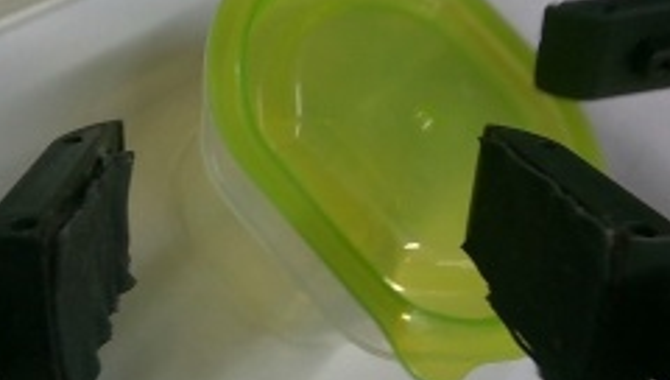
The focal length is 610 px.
Can you tell how far pixel column 492, row 68 is from the camera?
Answer: 6.6 inches
Camera distance of pixel column 353, row 118?
Answer: 5.5 inches
At what distance from the camera does pixel column 104, row 113 appear?
Answer: 6.4 inches
In this picture, how far from the camera is pixel column 515, row 18?
Answer: 12.0 inches
